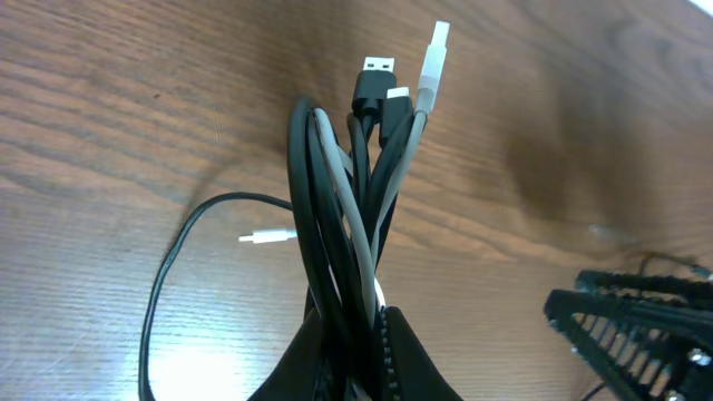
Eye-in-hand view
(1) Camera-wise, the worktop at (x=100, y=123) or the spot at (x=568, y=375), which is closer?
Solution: The worktop at (x=100, y=123)
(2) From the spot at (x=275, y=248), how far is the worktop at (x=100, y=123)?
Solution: Approx. 0.133m
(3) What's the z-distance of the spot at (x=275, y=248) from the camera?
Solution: Approx. 0.260m
